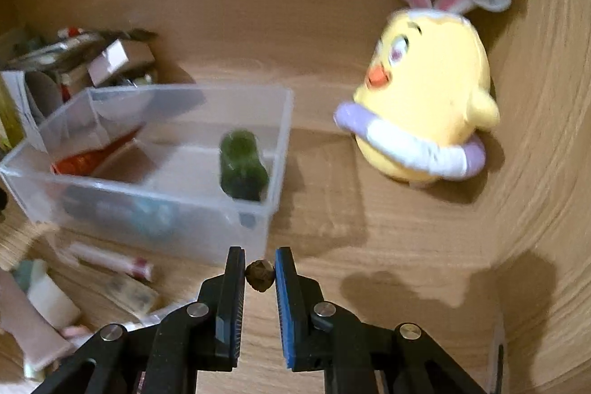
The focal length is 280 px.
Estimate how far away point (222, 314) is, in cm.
7.4
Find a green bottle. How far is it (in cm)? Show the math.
Position in the image: (242, 163)
Opposite edges: (220, 166), (263, 165)
Size in the image = sqrt((263 - 220)^2 + (166 - 165)^2) = 43 px
Real size: about 3.8 cm
Distance from the camera = focal length * real size / size in the image = 280 * 3.8 / 43 = 24.7 cm
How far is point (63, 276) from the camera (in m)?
0.189
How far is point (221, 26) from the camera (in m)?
0.329
